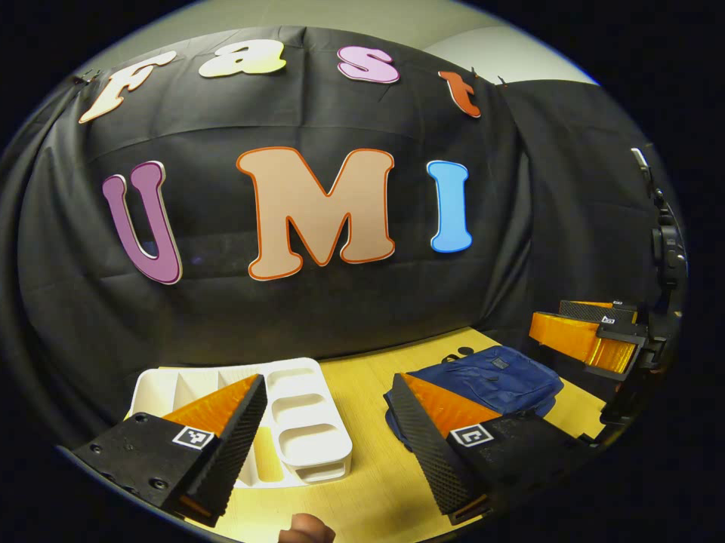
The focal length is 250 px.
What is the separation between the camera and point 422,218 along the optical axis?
0.475 metres

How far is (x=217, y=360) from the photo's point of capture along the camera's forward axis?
0.444 meters

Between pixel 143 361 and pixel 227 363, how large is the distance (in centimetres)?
23.0

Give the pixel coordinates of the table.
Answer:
[366, 377]

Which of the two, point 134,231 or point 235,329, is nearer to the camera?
point 134,231

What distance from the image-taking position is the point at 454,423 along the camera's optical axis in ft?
0.245

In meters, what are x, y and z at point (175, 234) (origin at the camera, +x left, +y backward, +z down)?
(0.332, -0.334, -0.080)

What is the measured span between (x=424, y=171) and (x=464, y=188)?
121 mm

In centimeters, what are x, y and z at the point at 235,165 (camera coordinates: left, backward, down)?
(20.7, -32.9, -20.7)

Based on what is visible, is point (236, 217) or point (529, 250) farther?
point (529, 250)

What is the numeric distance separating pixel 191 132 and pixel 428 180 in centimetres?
47.1

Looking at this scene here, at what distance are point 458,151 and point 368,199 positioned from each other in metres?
0.282

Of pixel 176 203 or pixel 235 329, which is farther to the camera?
pixel 235 329

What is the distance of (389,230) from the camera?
466 millimetres

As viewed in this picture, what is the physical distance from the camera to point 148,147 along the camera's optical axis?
24.9cm

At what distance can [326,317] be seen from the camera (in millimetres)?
492

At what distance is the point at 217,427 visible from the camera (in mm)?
61

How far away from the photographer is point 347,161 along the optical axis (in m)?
0.392
